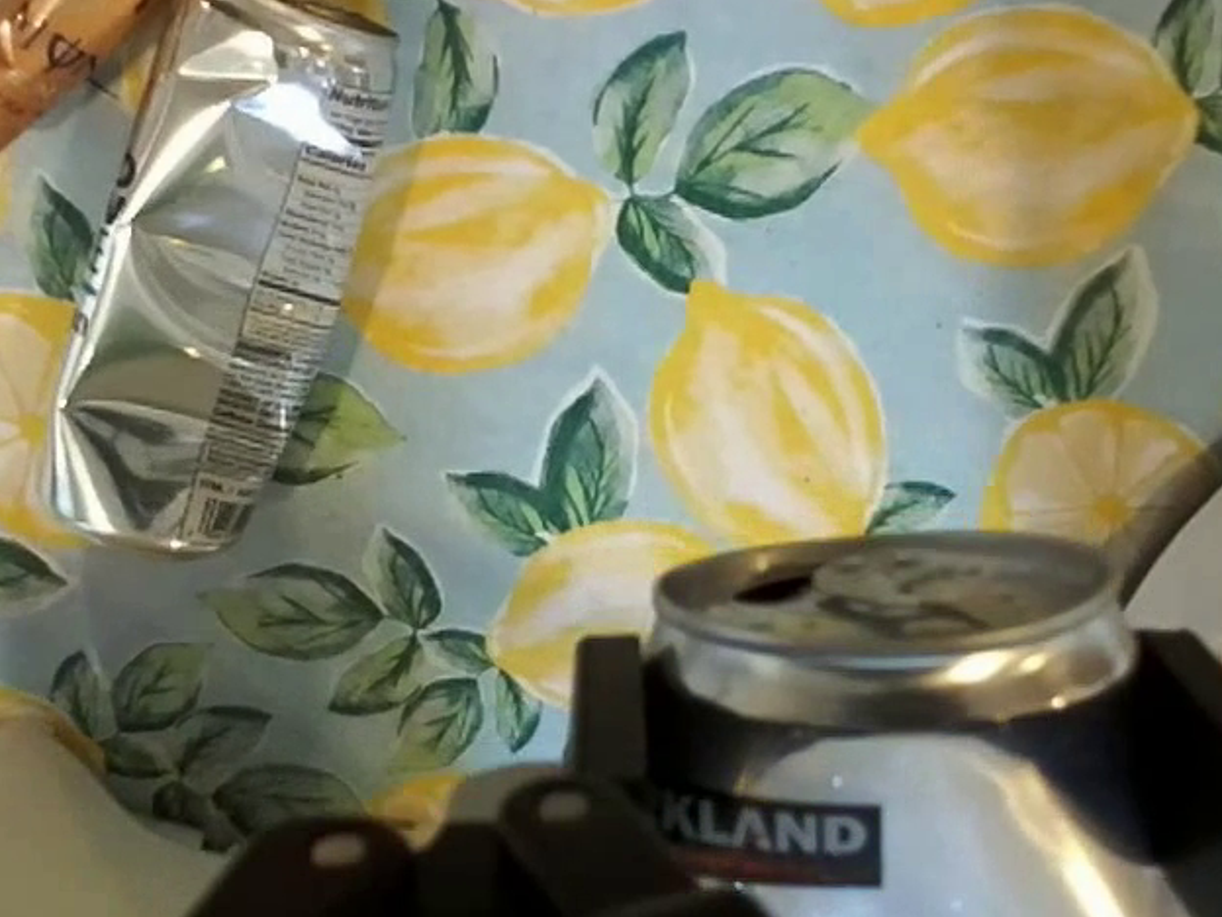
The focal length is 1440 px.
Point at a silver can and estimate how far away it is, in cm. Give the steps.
Location: (243, 177)
Endpoints: (100, 234), (337, 308)
Size in the image = √((337 - 100)² + (308 - 234)²) = 248 px
Real size ≈ 6.2 cm
Distance from the camera = focal length · real size / size in the image = 1440 · 6.2 / 248 = 36.0 cm
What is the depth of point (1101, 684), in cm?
14.6
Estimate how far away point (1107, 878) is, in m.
0.147
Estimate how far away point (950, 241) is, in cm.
41.5
